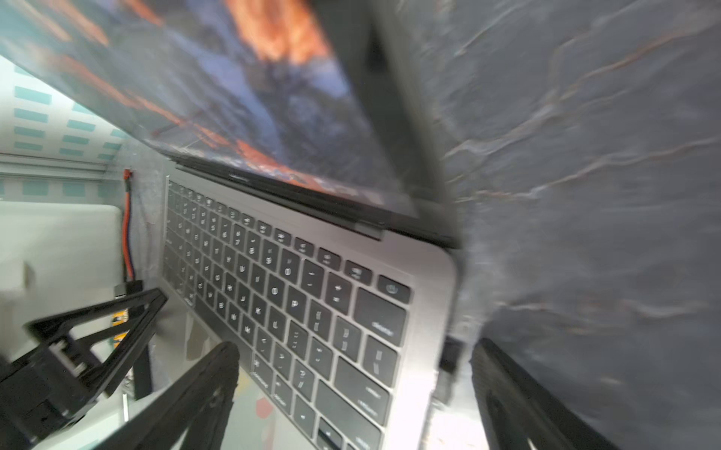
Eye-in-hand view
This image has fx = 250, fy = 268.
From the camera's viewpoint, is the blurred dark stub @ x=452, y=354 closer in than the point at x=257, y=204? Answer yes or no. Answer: yes
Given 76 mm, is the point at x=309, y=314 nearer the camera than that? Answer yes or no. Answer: no
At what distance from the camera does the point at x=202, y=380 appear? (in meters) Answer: approximately 0.075 m
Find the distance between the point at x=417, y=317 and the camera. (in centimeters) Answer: approximately 10.4 cm
